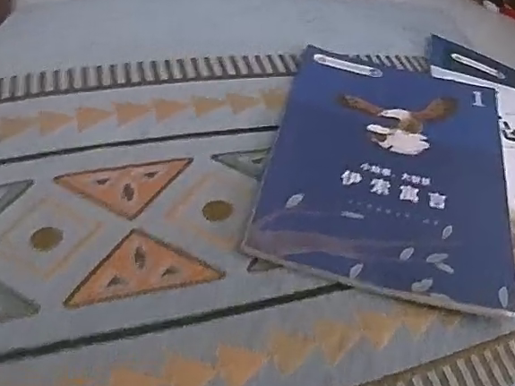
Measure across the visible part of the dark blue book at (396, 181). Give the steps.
Actual size ≈ 16.4 cm
Edge pixels: (271, 152), (507, 207)
Apparent size = √((507 − 271)² + (207 − 152)²) = 242 px
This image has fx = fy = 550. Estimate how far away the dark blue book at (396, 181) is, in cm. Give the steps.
Depth = focal length × actual size ÷ apparent size = 550 × 16.4 ÷ 242 = 37.3 cm
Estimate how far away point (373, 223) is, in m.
0.332
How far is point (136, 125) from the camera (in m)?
0.340
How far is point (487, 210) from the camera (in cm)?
35.5
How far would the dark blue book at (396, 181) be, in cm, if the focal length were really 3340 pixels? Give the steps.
Depth = focal length × actual size ÷ apparent size = 3340 × 16.4 ÷ 242 = 226.3 cm
